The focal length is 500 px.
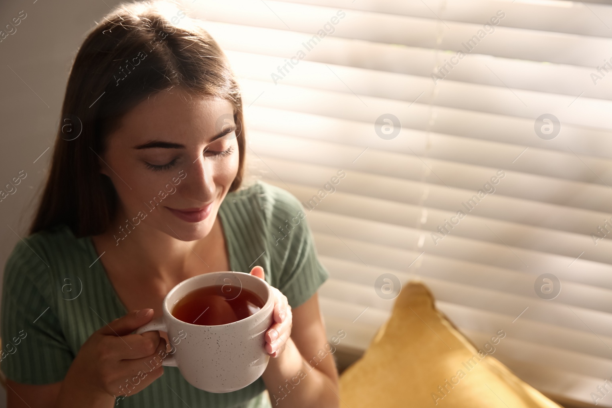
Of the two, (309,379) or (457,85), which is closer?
(309,379)

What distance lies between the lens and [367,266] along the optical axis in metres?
1.30

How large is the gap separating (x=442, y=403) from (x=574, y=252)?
1.48 feet

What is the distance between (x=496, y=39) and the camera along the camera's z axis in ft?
3.38

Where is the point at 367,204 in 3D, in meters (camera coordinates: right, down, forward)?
(0.15, 0.00, 1.24)

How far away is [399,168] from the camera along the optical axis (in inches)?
46.8

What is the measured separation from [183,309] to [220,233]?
0.31m

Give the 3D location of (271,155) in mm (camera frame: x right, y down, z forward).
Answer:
(-87, -121, 1267)

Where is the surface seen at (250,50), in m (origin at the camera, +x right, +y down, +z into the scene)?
(-0.13, -0.36, 1.17)

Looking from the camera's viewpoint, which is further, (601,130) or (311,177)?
(311,177)

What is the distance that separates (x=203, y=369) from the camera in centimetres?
60

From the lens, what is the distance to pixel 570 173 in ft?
3.53

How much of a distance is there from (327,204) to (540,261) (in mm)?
514

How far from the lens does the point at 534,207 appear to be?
3.69ft

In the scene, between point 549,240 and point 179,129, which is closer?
point 179,129

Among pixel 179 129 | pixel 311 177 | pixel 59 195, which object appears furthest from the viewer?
pixel 311 177

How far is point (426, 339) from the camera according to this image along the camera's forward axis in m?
1.12

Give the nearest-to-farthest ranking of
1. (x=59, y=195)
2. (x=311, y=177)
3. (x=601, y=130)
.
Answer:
(x=59, y=195), (x=601, y=130), (x=311, y=177)

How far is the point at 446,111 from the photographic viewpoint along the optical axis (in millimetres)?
1124

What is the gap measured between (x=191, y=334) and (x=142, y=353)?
7 cm

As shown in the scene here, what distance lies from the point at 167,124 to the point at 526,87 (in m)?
0.75

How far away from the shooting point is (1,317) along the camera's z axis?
0.82 m

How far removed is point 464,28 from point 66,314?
0.92m
